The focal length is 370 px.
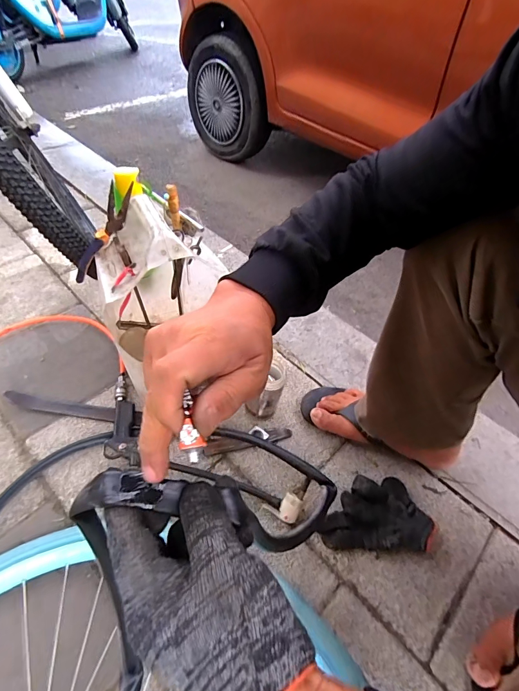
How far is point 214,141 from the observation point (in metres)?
1.689

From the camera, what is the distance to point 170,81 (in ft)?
7.470

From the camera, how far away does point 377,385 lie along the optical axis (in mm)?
566

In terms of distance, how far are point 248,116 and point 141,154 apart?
55.0 centimetres

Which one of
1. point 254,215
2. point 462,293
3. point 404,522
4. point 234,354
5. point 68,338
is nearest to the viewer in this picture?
point 234,354

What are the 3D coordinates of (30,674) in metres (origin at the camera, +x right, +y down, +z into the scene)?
(-0.276, 0.393, 0.427)

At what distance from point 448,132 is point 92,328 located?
711mm

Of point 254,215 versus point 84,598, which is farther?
point 254,215

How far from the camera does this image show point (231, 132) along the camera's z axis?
5.379ft

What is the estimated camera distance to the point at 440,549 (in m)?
0.608

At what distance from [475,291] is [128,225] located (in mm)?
465

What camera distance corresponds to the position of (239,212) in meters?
1.471

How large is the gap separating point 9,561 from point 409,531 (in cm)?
57.9

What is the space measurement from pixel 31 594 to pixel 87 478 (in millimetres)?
162

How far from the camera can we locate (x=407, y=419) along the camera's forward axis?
57.5 cm

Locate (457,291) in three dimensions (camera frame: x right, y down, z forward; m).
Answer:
(0.192, -0.054, 0.381)

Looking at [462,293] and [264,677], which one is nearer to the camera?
[264,677]

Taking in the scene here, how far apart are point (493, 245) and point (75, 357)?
2.322 ft

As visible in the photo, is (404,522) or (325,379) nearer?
(404,522)

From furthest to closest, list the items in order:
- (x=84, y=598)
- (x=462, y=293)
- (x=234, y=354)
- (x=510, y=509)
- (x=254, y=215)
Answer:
1. (x=254, y=215)
2. (x=510, y=509)
3. (x=84, y=598)
4. (x=462, y=293)
5. (x=234, y=354)

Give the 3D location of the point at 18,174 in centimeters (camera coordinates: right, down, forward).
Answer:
(-32.9, -23.4, 46.0)

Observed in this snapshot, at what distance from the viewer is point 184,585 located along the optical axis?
218 millimetres

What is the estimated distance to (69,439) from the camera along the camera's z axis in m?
0.615
